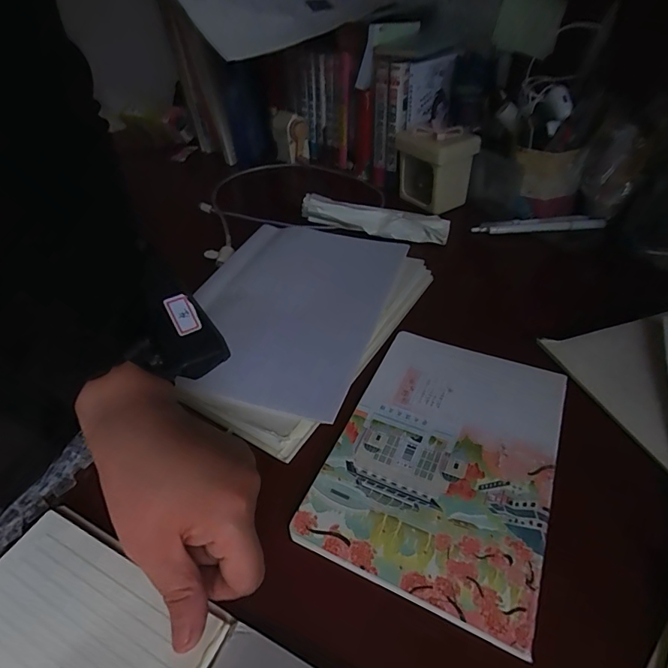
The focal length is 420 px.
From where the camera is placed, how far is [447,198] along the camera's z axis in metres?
0.557

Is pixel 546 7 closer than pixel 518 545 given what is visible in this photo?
No

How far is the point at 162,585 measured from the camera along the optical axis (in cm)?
21.7

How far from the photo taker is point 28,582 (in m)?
0.239

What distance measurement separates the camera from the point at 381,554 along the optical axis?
0.809 feet

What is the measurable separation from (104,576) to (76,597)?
0.016 metres

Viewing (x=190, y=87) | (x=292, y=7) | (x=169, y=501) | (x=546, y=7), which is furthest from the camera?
(x=190, y=87)

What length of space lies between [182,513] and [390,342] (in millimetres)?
233

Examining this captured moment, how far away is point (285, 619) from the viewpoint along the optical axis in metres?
0.224

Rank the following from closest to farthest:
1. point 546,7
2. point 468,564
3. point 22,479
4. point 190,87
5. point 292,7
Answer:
point 468,564 → point 22,479 → point 546,7 → point 292,7 → point 190,87

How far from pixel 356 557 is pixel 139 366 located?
168 mm

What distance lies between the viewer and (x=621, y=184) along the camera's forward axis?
47.7 centimetres

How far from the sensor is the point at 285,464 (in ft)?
0.989

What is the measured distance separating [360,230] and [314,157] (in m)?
0.291

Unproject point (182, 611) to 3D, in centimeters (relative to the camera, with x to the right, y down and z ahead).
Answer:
(-7.8, 14.2, 21.5)

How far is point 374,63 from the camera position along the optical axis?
553 millimetres

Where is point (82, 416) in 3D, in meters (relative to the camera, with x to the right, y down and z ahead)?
(-0.138, 0.046, 0.231)

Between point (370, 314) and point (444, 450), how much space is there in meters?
0.161

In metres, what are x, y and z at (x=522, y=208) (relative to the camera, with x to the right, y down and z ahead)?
(0.239, -0.160, 0.536)

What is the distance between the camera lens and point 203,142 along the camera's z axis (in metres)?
0.813

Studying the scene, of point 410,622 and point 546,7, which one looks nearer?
point 410,622

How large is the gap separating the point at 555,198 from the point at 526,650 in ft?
1.565

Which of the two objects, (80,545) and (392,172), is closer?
(80,545)
